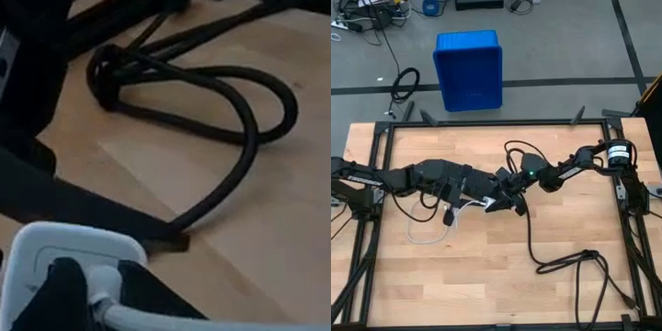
the spot at pixel x=79, y=110 depth from viewpoint (cm): 52.5
the spot at pixel x=30, y=139 distance from lens (cm): 16.8
distance between the spot at pixel x=281, y=109 and the spot at pixel x=79, y=110 (cm): 20.0
